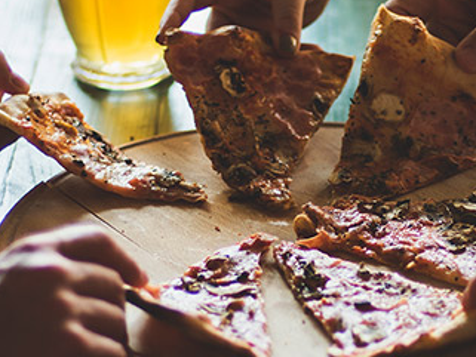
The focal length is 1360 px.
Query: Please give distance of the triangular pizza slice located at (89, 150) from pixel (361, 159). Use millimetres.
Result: 173
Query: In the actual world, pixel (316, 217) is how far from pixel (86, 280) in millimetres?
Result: 183
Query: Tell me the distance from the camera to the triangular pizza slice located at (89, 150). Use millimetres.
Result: 848
